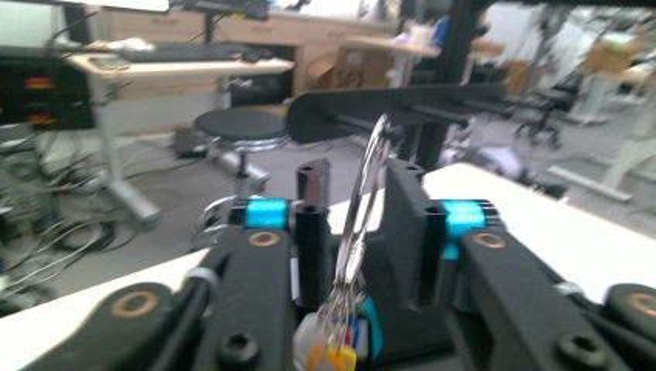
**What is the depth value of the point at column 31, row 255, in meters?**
~1.149 metres

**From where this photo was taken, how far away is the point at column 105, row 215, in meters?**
~1.421 metres

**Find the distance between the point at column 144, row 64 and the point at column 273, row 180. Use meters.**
~0.843 metres

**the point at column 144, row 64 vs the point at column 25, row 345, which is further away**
the point at column 144, row 64

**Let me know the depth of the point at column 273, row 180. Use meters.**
~1.831 metres

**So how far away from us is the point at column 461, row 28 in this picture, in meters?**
~1.152 metres

